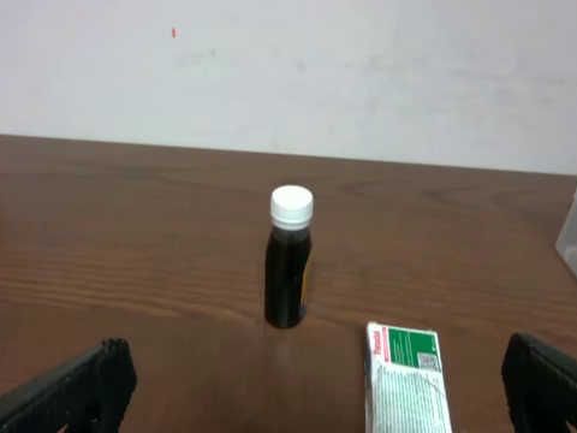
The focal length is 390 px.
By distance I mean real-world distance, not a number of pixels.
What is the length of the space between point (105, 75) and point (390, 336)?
54.9 cm

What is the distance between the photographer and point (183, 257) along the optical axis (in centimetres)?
39.6

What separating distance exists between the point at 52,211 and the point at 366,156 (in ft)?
1.42

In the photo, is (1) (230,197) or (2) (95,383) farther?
(1) (230,197)

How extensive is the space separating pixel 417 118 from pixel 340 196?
18.4 centimetres

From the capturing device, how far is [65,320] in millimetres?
324

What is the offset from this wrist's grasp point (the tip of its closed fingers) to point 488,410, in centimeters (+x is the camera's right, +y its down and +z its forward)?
(13.4, 10.0, 16.5)

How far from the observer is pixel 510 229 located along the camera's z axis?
0.46 meters

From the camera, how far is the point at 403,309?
0.34m

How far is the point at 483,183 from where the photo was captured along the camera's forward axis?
0.56m

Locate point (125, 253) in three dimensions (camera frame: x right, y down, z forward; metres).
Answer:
(-0.163, 0.037, 0.402)

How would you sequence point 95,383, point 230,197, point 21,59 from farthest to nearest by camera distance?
point 21,59, point 230,197, point 95,383

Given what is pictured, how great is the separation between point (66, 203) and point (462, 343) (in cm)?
45.7

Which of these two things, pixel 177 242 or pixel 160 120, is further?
pixel 160 120

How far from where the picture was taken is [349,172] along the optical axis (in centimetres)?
58.0

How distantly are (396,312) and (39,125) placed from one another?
62.3 centimetres

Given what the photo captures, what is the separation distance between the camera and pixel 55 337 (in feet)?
1.01

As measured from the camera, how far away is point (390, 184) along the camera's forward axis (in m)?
0.55

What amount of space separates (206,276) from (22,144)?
0.46 m

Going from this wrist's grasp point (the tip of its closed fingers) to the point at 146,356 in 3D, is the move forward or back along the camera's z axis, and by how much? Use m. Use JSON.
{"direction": "forward", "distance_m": 0.199}

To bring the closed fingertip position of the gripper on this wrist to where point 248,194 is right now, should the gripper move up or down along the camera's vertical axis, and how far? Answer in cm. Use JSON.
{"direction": "up", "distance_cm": 6.3}

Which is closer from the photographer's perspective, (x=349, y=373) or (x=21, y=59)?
(x=349, y=373)

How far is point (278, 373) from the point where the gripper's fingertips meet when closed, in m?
0.20

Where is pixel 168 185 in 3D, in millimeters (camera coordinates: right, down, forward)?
(-157, -41, 527)

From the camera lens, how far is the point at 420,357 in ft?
0.85

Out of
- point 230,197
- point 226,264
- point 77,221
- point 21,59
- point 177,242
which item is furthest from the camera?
point 21,59

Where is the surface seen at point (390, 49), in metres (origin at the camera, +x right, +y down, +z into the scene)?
(0.140, -0.229, 0.529)
